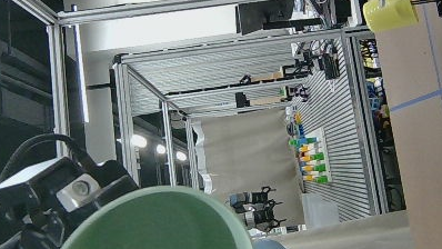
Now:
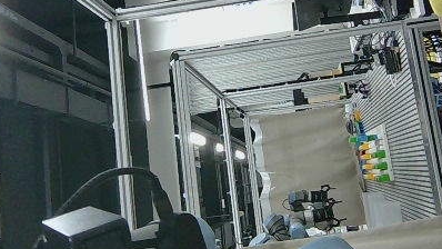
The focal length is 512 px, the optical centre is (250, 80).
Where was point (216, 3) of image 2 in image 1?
[161, 10]
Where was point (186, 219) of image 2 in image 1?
moved
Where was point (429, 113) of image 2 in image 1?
[364, 118]
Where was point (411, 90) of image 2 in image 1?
[348, 96]
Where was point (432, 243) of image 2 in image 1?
[366, 242]
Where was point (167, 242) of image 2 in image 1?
moved
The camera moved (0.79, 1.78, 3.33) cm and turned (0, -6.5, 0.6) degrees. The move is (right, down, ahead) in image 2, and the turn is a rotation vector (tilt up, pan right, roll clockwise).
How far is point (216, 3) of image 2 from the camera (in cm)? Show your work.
In image 1: (161, 10)
Lens distortion: small
Corrected for the turn = (161, 10) rotated by (0, 6.5, -0.6) degrees = (219, 12)
Shift in y = 12 − 3 = 9 px, too small to triangulate
Depth by eye ≈ 147.6 cm
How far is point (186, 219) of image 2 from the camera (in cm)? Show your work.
In image 1: it moved, so can't triangulate
Depth by eye ≈ 40.2 cm
